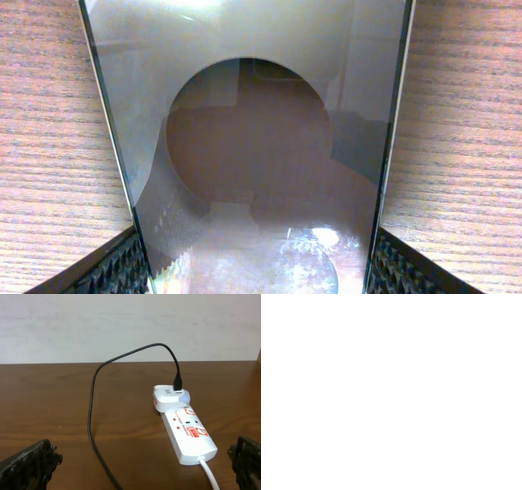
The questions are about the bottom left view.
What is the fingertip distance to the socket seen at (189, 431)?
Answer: 23.7 cm
